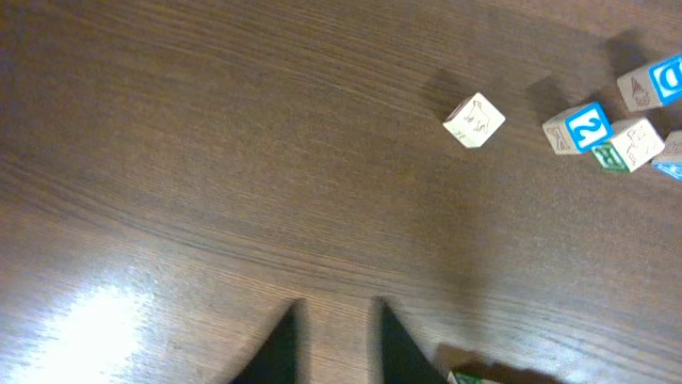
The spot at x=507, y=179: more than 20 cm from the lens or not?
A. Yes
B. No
A
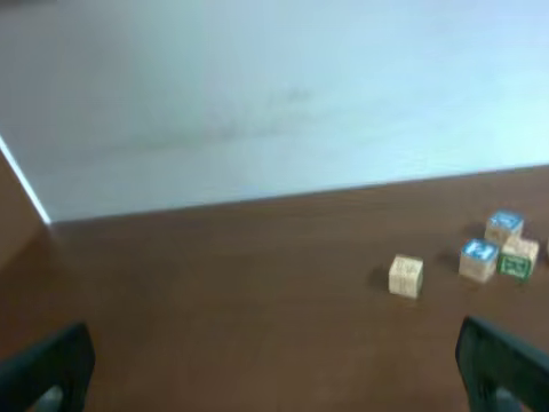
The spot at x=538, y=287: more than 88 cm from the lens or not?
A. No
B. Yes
A
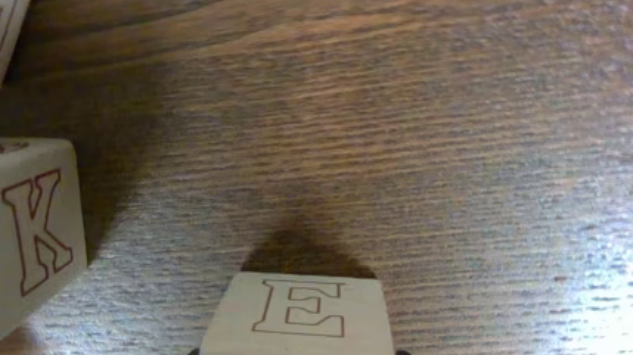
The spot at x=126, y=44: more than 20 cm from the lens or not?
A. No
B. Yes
A
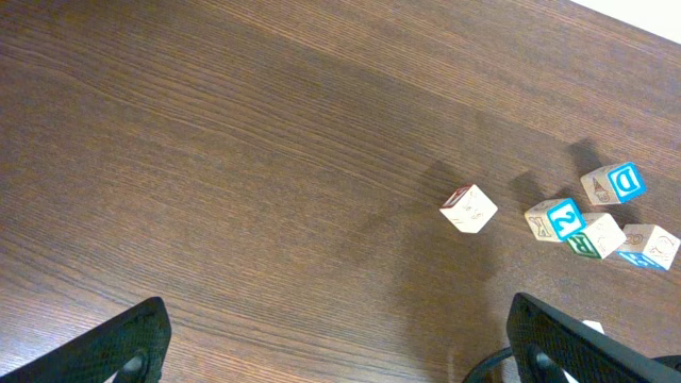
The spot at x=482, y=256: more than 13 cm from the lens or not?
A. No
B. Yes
B
